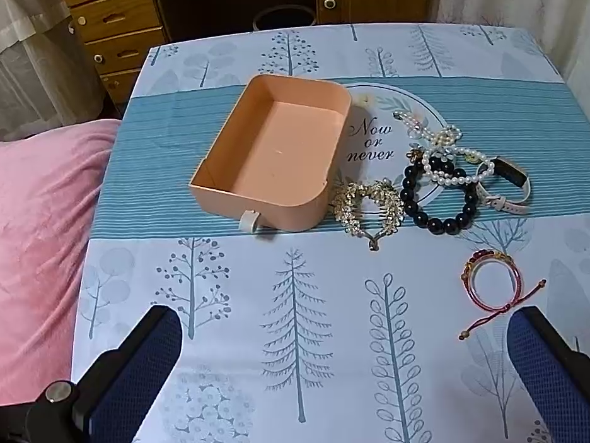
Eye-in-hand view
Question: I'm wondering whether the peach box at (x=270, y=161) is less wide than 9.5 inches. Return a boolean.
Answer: true

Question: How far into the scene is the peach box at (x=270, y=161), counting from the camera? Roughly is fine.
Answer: 43 centimetres

